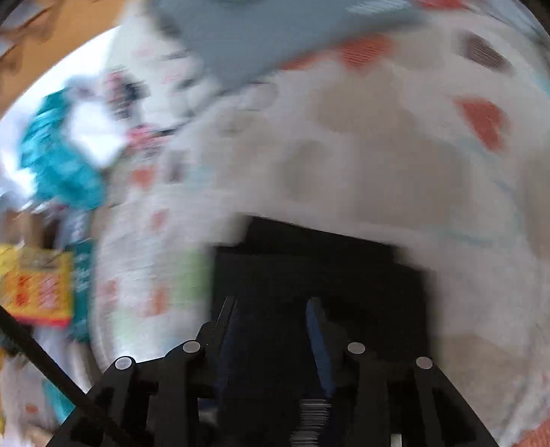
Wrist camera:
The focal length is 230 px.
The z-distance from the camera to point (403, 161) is 17.0 cm.
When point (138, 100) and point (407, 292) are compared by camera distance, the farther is point (138, 100).
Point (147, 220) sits 44.4 cm from the camera.
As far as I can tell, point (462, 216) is 13.0 cm from the camera.
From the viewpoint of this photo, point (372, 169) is 18.4 cm away.
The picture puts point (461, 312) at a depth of 11.0 cm.
